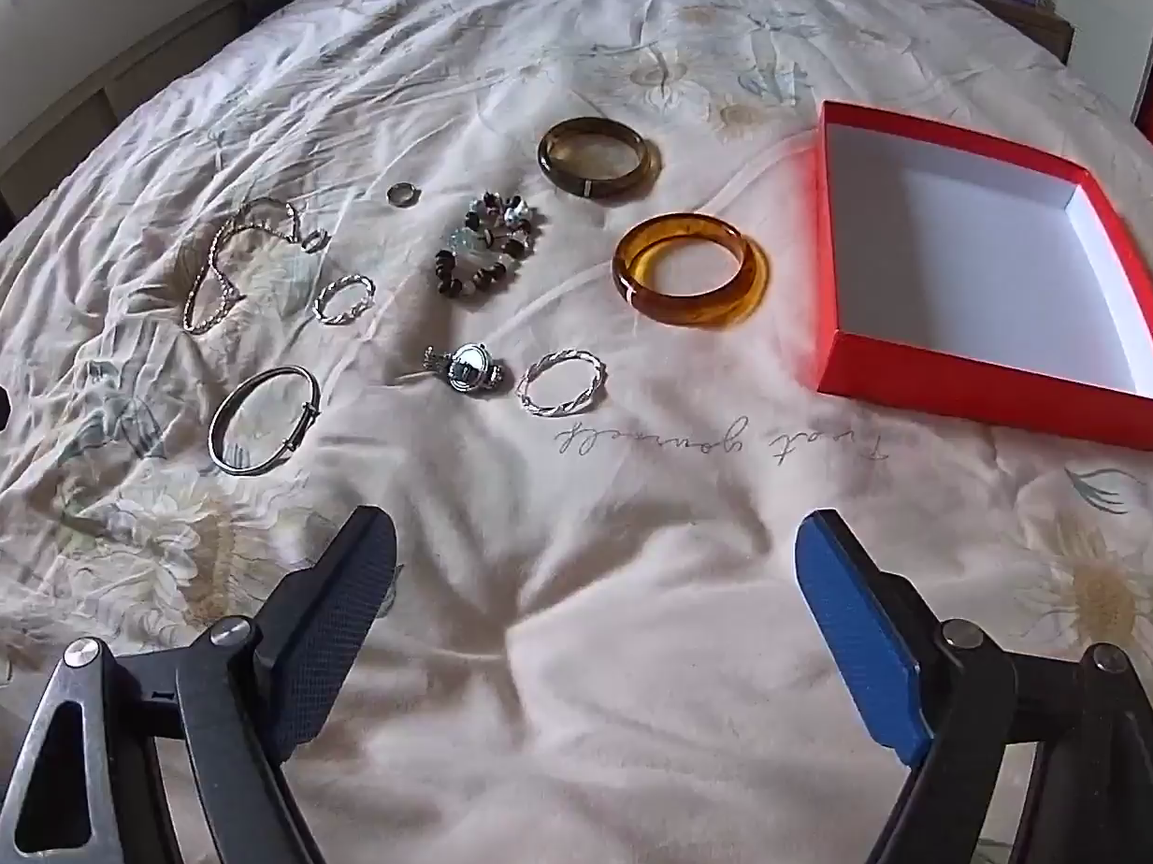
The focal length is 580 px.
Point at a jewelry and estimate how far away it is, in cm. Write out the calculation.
Position in the image: (542, 365)
Endpoints: (516, 394), (605, 373)
Size in pixels = √((605 − 516)² + (394 − 373)²) = 91 px
Actual size ≈ 4.1 cm
Depth = focal length × actual size / size in pixels = 580 × 4.1 / 91 = 26.1 cm
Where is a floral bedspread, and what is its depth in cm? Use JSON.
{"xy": [594, 719], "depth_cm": 15.4}
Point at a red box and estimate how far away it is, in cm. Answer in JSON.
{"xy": [984, 284], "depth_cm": 26.9}
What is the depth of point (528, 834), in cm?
12.5
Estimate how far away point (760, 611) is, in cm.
16.8
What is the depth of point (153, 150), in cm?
54.5
